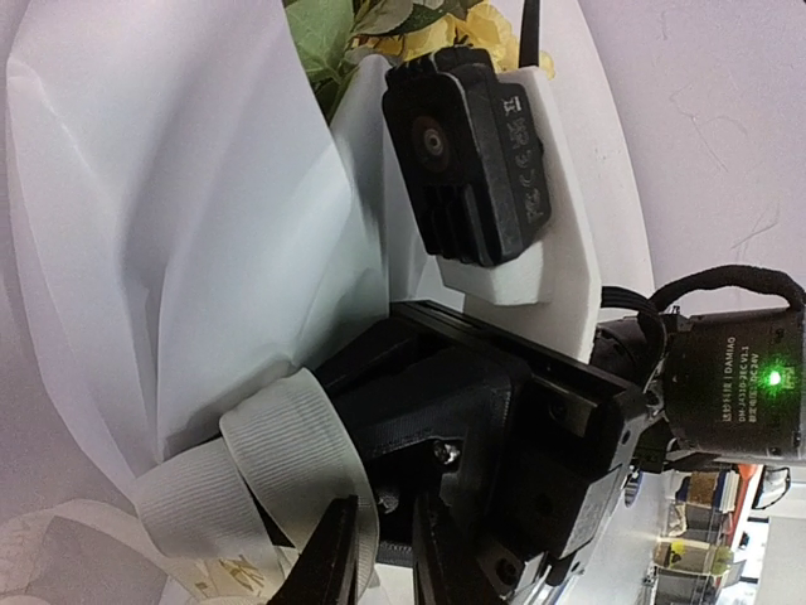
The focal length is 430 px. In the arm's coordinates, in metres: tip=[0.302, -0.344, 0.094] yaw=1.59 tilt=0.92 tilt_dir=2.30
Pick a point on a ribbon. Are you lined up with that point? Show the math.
Ribbon: pixel (271, 460)
Spot straight below the gripper: (379, 506)
Error right in the image ~ -0.028 m
Error up in the image ~ 0.017 m
Image right, in the arm's axes = (cos(yaw), sin(yaw)) = (cos(1.59), sin(1.59)) = (-0.019, 1.000)
Image up, in the arm's axes = (-sin(yaw), cos(yaw)) = (-1.000, -0.019)
Move = error right * image right + error up * image up = -0.028 * (-0.019, 1.000) + 0.017 * (-1.000, -0.019) = (-0.016, -0.028) m
New position = tip + move = (0.302, -0.344) + (-0.016, -0.028) = (0.286, -0.372) m
Length of the move = sqrt((-0.016)**2 + (-0.028)**2) = 0.032 m
Lined up (within 0.02 m)? 0.032 >= 0.02, so no
